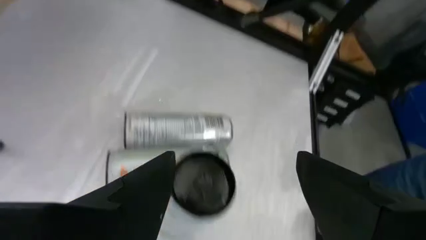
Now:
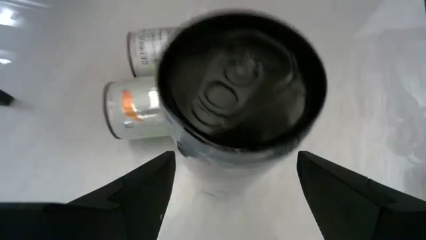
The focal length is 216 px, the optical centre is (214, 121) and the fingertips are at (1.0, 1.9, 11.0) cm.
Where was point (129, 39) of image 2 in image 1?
[126, 118]
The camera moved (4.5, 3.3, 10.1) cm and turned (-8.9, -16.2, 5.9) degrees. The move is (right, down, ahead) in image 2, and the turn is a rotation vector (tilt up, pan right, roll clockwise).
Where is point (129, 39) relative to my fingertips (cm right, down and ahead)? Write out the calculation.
Same point in image 1: (126, 118)
Lens distortion: small
Without the rotation = (126, 118) rotated by (8.9, 16.2, -5.9) degrees = (189, 91)
Disparity in x = 189 - 129 = 60 px
Pixels from centre = 189 - 214 = -25 px
Depth = (focal length × move right - pixels from centre × move ahead) / disparity = (216 × 4.5 - (-25) × 10.1) / 60 = (972 - (-252.5)) / 60 = 1224.5 / 60 = 20.4 cm
Right of the camera = (x - centre x) × depth / focal length = (129 - 214) × 20.4 / 216 = -8.0 cm
Down from the camera = (y - centre y) × depth / focal length = (39 - 121) × 20.4 / 216 = -7.7 cm
From the fingertips = (right, down, depth) - fingertips = (-8.0, -7.7, 20.4) - (1.0, 1.9, 11.0) = (-9.0, -9.6, 9.4) cm
Would closing now pinch that exact spot? no
